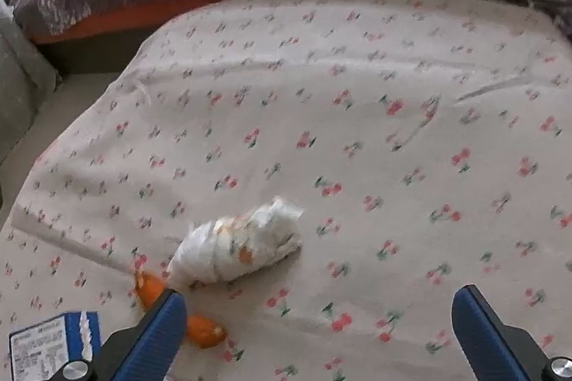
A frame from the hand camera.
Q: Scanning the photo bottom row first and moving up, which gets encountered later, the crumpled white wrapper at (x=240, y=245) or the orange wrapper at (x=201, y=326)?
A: The crumpled white wrapper.
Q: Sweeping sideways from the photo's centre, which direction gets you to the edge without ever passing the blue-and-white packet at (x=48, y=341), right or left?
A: Right.
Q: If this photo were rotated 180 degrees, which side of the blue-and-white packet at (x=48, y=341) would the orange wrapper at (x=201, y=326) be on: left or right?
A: Left.
